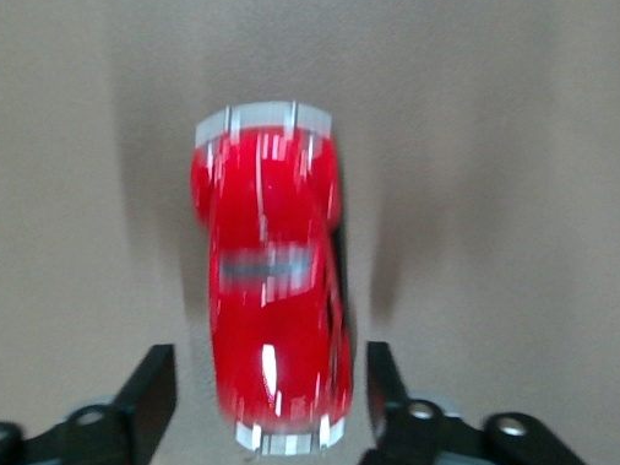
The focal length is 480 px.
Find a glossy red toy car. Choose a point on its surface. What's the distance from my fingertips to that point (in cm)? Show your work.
Where the fingertips would meet: pixel (271, 364), depth ~ 16.4 cm
Glossy red toy car: pixel (271, 303), depth ~ 13.9 cm
Forward = object depth - fingertip depth = 13.9 - 16.4 = -2.5 cm
Right of the fingertips ~ 0.2 cm
Down from the fingertips ~ -2.7 cm
Total distance = sqrt(forward**2 + right**2 + down**2) = sqrt((-2.5)**2 + 0.2**2 + (-2.7)**2) = 3.7 cm
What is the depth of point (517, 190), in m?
0.158
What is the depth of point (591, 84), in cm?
15.1
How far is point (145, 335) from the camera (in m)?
0.173
